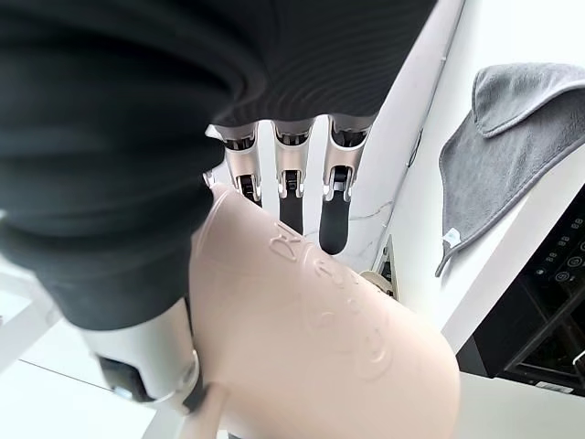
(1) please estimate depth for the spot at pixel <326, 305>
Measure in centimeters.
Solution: 10.6cm
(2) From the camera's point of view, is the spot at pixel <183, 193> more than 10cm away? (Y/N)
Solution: N
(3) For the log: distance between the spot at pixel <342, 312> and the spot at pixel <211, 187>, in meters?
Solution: 0.069m
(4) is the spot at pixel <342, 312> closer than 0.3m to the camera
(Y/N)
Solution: Y
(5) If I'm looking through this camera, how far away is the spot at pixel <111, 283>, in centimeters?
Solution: 6.2cm
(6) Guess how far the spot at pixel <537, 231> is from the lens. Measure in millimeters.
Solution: 251mm
